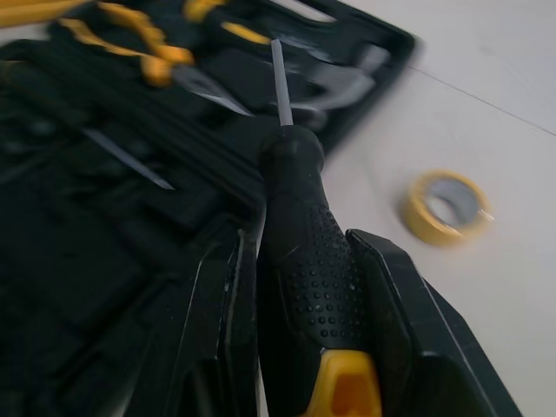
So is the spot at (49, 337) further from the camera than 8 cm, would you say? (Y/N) Y
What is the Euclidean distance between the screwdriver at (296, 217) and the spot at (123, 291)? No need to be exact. about 12 cm
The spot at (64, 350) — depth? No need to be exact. about 16 cm
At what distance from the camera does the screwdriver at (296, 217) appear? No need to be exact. about 9 cm
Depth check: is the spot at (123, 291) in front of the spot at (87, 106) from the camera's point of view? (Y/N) Y
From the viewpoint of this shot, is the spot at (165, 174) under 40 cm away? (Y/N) Y
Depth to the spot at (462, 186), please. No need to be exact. about 22 cm
